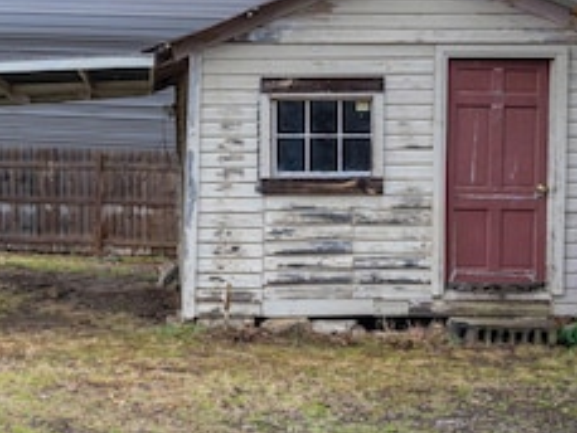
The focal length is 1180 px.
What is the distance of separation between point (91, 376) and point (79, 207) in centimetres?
868

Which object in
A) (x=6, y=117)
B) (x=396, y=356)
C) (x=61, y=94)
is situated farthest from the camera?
(x=6, y=117)

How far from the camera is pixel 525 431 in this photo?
654 centimetres

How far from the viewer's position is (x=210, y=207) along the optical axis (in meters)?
9.31

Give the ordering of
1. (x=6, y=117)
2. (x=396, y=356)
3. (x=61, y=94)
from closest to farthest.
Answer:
(x=396, y=356)
(x=61, y=94)
(x=6, y=117)

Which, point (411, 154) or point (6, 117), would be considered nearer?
point (411, 154)

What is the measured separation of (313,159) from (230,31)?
121 cm

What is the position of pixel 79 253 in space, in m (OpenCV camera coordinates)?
(-2.87, 0.50, 16.02)

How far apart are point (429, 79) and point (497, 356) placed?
2186 mm

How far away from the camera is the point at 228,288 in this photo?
30.8 ft

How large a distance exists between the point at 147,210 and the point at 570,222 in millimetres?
7635

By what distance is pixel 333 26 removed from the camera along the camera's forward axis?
9.32 meters

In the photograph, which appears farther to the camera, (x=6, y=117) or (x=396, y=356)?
(x=6, y=117)

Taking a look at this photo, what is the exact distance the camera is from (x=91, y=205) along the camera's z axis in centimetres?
1602

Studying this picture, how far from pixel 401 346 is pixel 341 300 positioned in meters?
0.62

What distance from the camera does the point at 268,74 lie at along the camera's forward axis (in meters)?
9.31

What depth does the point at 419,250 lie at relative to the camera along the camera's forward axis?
9.46 m

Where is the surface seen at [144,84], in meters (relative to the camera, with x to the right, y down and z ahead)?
(-1.42, -1.31, 11.59)

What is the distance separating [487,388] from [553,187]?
234 centimetres

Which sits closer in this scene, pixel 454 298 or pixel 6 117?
pixel 454 298

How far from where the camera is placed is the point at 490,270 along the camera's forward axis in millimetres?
9516

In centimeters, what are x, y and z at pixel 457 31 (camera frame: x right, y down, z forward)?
(130, -145, 938)

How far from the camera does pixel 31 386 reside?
7184 mm
